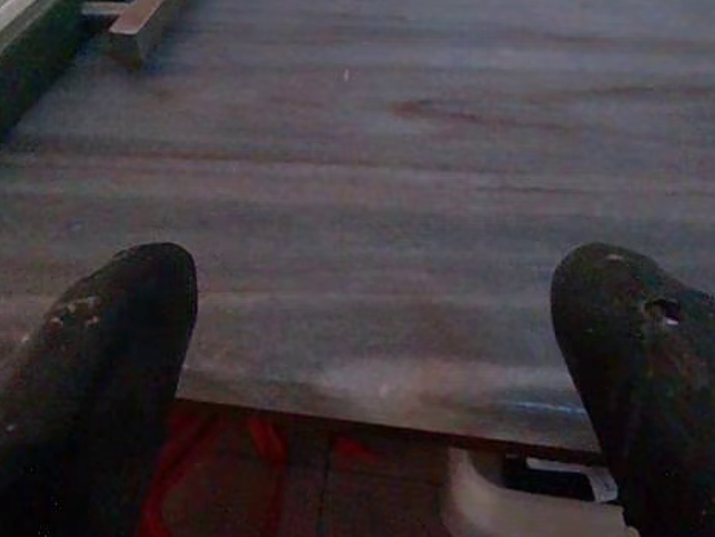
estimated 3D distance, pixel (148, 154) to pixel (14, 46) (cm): 5.6
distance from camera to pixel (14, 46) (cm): 18.5
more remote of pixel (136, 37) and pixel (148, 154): pixel (136, 37)
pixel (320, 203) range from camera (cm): 17.0
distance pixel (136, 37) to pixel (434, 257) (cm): 13.2
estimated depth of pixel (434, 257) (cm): 15.8
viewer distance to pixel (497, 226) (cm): 16.8
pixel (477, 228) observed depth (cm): 16.7
